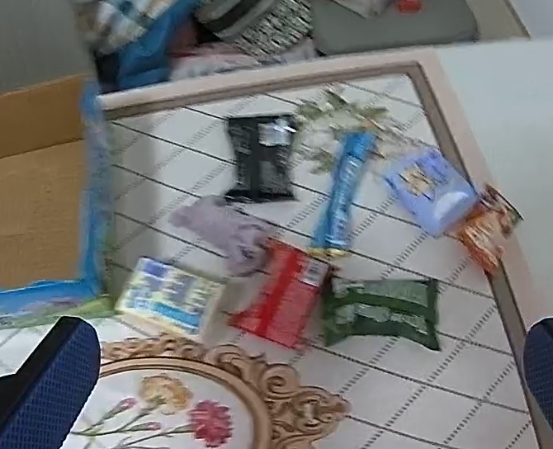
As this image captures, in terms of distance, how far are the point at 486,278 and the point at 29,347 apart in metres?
0.54

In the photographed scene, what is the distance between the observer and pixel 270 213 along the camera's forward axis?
1.965 ft

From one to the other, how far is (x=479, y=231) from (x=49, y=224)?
51.5 cm

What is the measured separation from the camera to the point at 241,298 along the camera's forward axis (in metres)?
0.56

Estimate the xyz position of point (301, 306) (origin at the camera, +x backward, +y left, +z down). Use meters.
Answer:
(-0.526, -0.026, 0.086)

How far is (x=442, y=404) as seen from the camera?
498 mm

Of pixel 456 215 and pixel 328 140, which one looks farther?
pixel 328 140

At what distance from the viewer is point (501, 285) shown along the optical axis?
548 millimetres

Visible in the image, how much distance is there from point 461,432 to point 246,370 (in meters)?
0.24

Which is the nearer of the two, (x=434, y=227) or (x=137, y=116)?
(x=434, y=227)

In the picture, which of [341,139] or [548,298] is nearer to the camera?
[548,298]

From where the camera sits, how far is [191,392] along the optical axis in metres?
0.52

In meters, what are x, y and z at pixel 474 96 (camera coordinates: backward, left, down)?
(-0.662, -0.277, -0.177)

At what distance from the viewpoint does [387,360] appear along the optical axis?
52.2cm

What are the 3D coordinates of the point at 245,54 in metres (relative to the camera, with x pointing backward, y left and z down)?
(-1.179, 0.078, -0.406)

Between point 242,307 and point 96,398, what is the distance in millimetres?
193

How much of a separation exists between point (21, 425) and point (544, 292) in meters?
0.59

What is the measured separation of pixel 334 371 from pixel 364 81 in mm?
391

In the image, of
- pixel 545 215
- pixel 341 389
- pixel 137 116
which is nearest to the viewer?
pixel 341 389

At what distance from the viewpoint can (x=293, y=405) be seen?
1.662 feet

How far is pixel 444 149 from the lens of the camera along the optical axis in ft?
2.06

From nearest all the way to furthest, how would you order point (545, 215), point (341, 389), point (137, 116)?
point (341, 389), point (545, 215), point (137, 116)

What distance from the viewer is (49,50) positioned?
952 mm
